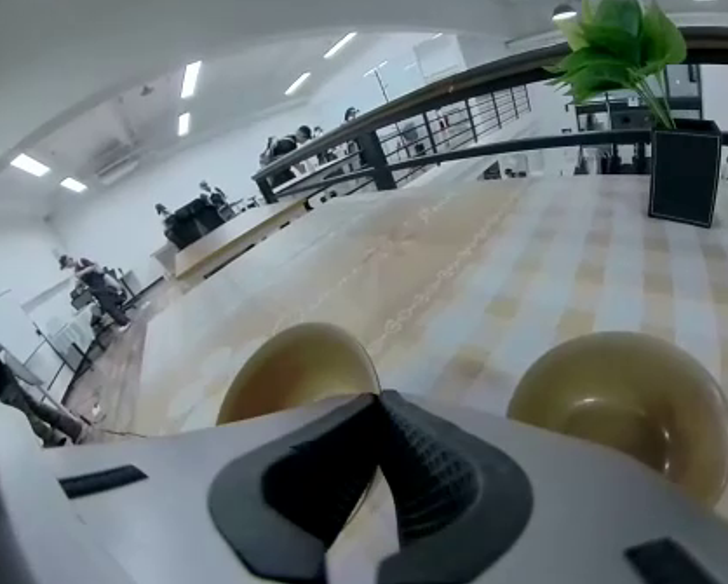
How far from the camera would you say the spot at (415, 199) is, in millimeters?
It's roughly 611 mm from the lens.

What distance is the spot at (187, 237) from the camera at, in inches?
105.6 in.

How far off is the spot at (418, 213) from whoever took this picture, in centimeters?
It's about 52.9 cm away.

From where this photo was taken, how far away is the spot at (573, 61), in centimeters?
About 16.8 cm from the camera.

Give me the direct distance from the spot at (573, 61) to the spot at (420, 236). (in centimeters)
It comes to 33.2 cm.

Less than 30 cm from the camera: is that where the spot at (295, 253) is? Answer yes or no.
no

